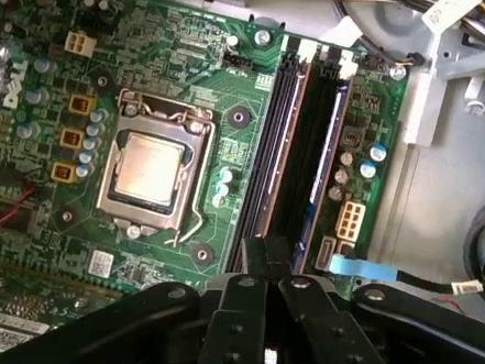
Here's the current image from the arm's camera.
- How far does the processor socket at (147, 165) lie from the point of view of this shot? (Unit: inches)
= 8.9
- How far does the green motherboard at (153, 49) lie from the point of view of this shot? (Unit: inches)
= 9.1
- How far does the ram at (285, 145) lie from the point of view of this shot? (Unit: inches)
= 7.7
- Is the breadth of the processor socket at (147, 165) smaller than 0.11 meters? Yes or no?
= Yes.
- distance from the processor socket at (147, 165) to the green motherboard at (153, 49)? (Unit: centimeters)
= 6.1
